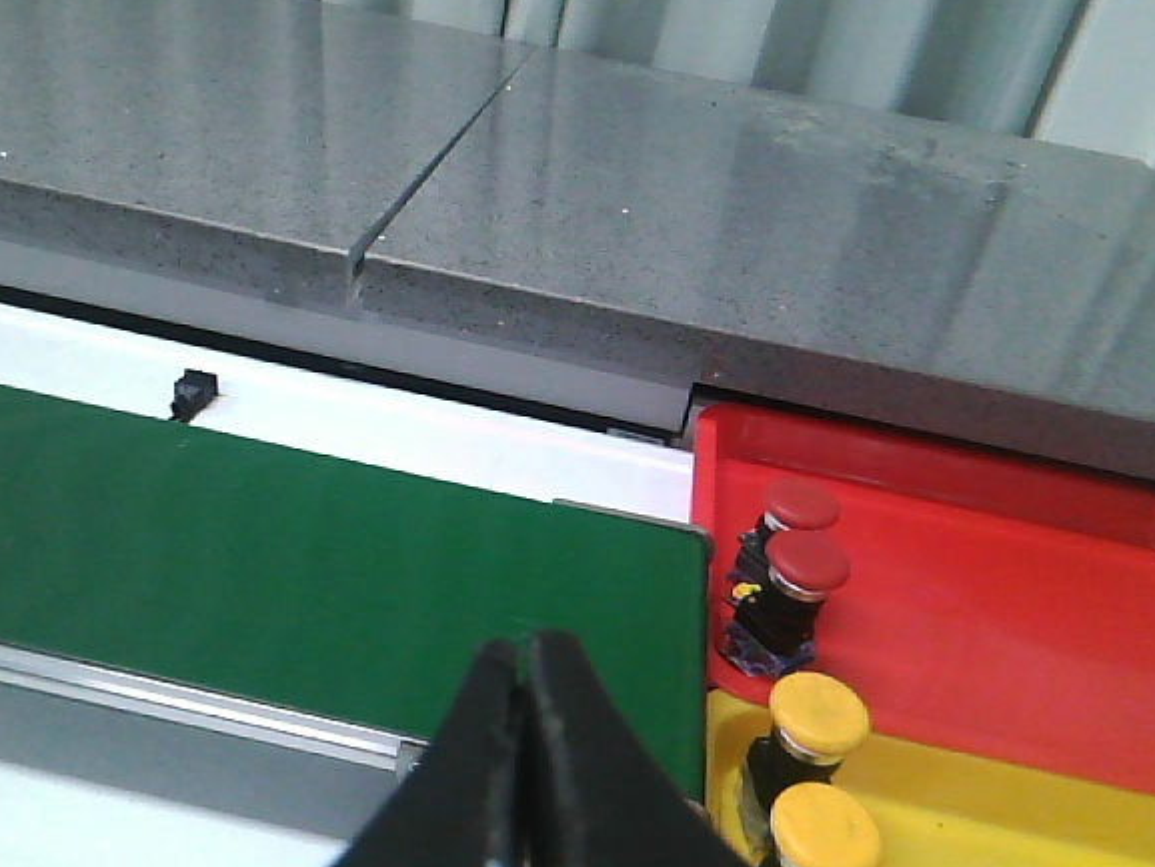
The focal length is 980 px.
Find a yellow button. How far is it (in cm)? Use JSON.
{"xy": [817, 709], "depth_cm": 37.6}
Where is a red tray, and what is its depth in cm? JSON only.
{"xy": [995, 627], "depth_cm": 53.9}
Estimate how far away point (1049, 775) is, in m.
0.420
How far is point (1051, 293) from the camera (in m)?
0.703
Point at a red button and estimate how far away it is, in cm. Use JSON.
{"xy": [809, 559], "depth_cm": 44.6}
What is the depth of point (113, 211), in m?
0.622
